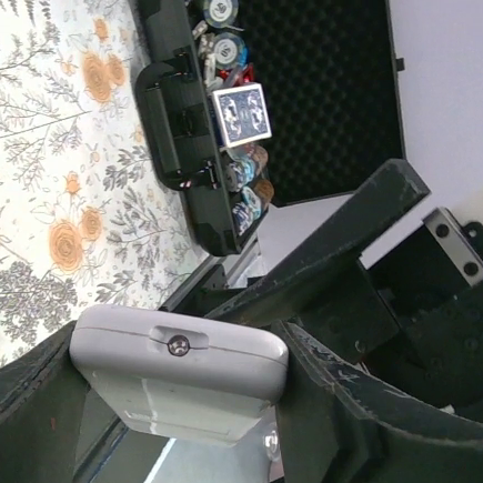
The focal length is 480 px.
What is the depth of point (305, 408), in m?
0.101
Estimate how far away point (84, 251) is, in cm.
40.1
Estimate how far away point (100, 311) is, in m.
0.118
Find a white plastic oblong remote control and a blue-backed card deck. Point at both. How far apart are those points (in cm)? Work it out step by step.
White plastic oblong remote control: pixel (185, 372), depth ≈ 11.3 cm
Blue-backed card deck: pixel (241, 116), depth ≈ 56.8 cm
Difference across the image ≈ 21.7 cm
Depth difference = 56.8 - 11.3 = 45.5 cm
Total distance = √(difference across the image² + depth difference²) = √(21.7² + 45.5²) = 50.4 cm
